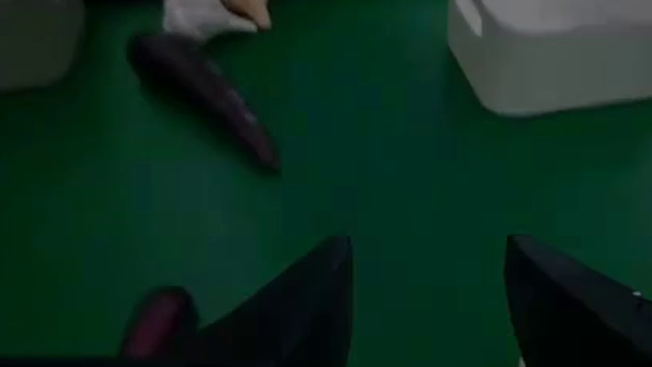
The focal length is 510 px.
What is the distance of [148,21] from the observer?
0.477m

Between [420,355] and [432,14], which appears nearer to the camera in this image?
[420,355]

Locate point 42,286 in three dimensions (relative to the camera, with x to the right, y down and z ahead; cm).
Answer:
(-15.5, 5.7, 30.1)

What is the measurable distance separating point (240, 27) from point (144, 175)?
0.555ft

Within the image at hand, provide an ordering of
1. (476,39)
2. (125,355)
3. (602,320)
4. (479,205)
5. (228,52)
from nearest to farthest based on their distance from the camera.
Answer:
(602,320), (125,355), (479,205), (476,39), (228,52)

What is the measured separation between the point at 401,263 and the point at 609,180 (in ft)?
0.531

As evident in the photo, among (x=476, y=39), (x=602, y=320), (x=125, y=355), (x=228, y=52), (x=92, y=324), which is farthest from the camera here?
(x=228, y=52)

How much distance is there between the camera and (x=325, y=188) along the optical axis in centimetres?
33.8

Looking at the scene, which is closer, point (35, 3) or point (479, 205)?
point (479, 205)

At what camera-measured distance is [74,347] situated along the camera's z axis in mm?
276

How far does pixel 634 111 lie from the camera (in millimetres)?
376

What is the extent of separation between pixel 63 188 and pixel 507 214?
0.944 ft

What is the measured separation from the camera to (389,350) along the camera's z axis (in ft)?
0.865

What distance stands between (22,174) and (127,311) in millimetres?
138

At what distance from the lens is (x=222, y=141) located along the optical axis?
37.1cm

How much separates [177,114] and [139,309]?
17.1 cm

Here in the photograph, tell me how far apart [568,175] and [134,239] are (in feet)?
0.934

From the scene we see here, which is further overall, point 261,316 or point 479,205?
point 479,205

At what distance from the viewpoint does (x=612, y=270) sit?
0.285 m

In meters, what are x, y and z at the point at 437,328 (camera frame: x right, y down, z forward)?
(0.060, 0.078, 0.270)

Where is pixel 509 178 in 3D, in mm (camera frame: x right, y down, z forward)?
(126, -3, 336)

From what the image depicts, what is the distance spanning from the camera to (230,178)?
347mm

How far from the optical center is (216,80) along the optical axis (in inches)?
14.54
